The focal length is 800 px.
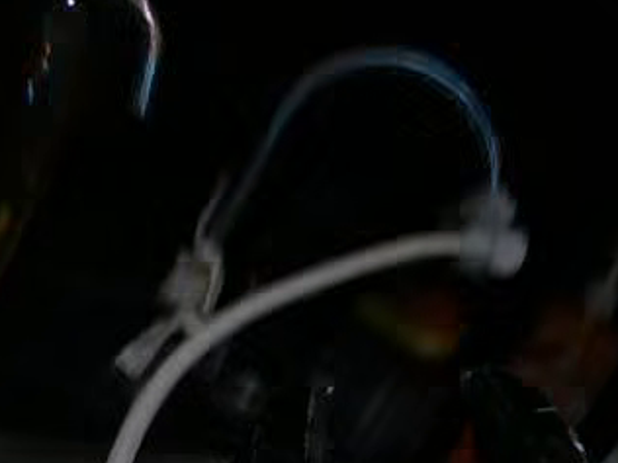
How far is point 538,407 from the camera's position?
0.093 meters

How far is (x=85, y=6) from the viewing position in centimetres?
40.7

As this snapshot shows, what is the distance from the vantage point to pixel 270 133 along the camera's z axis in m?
0.511

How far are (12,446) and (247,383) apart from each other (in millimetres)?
218

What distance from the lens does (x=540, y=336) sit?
2.315 feet

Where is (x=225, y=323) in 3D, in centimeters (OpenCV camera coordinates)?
(-4.1, 4.6, 39.5)

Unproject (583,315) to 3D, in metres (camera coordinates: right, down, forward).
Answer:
(0.250, 0.077, 0.710)

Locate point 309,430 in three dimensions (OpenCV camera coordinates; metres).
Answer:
(0.000, 0.023, 0.091)

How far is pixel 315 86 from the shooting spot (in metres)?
0.518

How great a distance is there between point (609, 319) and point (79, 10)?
529mm

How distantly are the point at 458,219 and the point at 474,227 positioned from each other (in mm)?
35

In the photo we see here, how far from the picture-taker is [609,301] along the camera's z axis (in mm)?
718

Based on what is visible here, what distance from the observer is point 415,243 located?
47.4 cm

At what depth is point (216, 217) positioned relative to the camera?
518 mm

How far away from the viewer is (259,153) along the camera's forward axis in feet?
1.674
